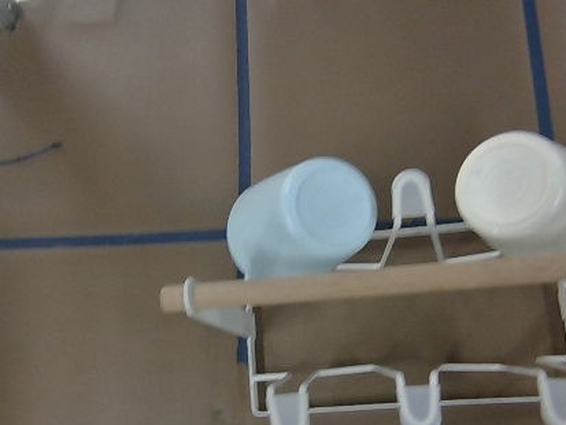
Report the depth value at pixel (214, 121). A rough figure will do.
0.54 m
am i right that pixel (435, 265) is further from camera than pixel (118, 96)
no
Tell me the distance between pixel (435, 265) and pixel (219, 336). A rough figure will do.
0.23 m
